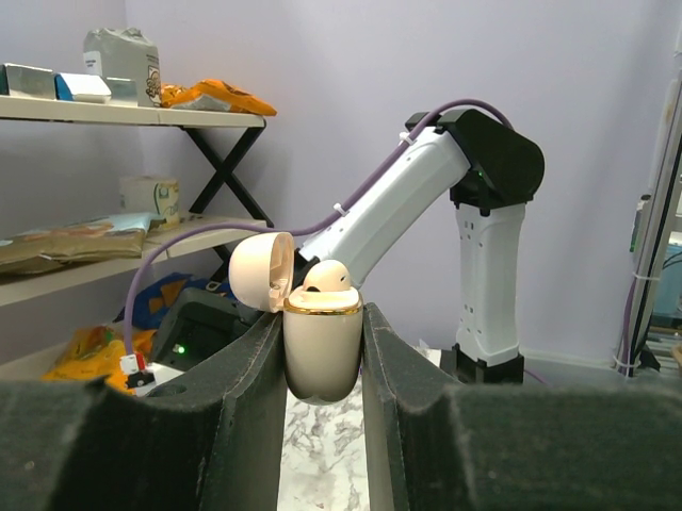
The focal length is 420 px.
Which one is deeper in the image, the point at [354, 113] or the open charging case at [322, 346]? Answer: The point at [354, 113] is further.
In this photo, does the point at [570, 365] lie less than 300 mm from the point the shot was taken from? Answer: no
In the actual world, the point at [234, 154] is how far from the point at [354, 113]? Measure in mm. Answer: I'd say 255 mm.
Is the point at [412, 374] nearer than 40 mm to the camera or not? Answer: no
Work out how far the point at [287, 358] is from the open charging case at [322, 346]. Measure in mm. Answer: That's roughly 11 mm.
Distance of the point at [319, 131] from the lens? Measure in mm. Answer: Close to 840 mm.
What is the true 3D distance from the point at [570, 365] to the point at [319, 131]? Measure in mm. Answer: Close to 661 mm.
I want the one farther from the camera, the point at [6, 198] or the point at [287, 358]. Answer: The point at [6, 198] is farther.
